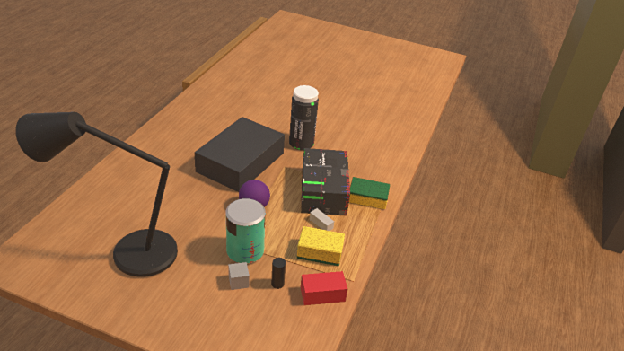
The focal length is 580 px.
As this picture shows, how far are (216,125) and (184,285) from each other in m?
0.530

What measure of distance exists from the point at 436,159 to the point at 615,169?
2.497 ft

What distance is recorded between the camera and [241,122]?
4.617 ft

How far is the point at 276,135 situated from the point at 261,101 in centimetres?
24.9

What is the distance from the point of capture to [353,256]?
1.169 m

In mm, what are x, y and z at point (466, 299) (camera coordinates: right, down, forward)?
(550, 442, 2071)

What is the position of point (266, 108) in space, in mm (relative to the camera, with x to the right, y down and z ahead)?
(-123, -181, 1574)

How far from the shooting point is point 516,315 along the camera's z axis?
2.031 metres

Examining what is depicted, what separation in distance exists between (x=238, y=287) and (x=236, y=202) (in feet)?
0.522

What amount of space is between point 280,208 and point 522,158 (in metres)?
1.866

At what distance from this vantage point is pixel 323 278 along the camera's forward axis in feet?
3.514

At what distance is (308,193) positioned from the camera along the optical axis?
122.1cm

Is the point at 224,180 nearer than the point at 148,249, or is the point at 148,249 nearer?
the point at 148,249

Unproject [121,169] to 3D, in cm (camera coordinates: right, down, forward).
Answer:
(-43.2, -1.4, 132.6)

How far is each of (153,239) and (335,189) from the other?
15.06 inches

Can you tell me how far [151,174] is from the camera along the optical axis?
1320 mm

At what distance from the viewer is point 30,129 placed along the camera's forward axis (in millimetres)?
947

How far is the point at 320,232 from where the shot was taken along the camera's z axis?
1.159 metres

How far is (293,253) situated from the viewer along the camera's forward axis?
45.72 inches
